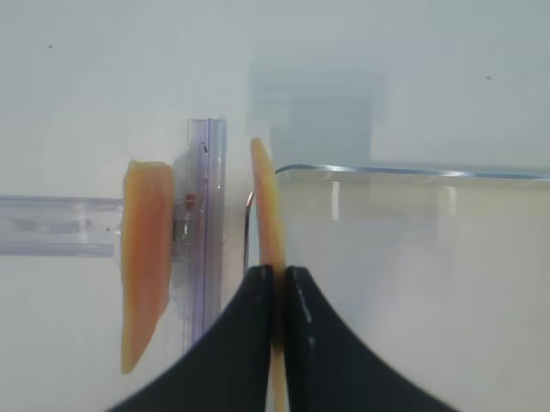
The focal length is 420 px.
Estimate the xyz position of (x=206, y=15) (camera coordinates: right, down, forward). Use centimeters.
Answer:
(-4.1, -10.2, 25.1)

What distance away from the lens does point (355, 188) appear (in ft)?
0.891

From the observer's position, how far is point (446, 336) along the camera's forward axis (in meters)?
0.286

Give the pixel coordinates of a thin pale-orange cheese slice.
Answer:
(268, 196)

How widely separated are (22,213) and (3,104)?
0.213 feet

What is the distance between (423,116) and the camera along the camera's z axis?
0.267 metres

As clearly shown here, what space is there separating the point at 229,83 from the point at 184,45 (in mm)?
34

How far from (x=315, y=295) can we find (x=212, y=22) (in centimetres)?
20.2

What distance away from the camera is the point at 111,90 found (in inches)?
9.93

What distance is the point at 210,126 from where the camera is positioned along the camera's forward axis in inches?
10.16

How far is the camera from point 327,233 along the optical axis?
0.274 metres

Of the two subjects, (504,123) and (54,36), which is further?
(504,123)

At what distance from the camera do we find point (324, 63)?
26.0cm

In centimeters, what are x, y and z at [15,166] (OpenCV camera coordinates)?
(-15.5, -1.2, 25.2)

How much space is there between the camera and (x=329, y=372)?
0.225ft

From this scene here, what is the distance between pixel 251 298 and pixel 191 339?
196mm
